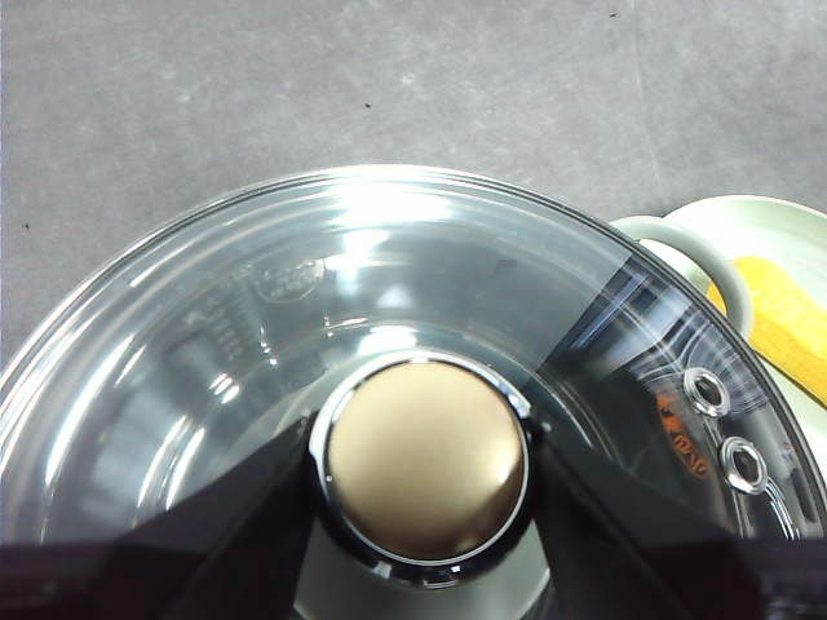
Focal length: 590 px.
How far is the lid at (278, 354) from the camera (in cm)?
17.3
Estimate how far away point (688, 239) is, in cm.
24.7
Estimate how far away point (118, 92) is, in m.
0.409
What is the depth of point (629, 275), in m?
0.191
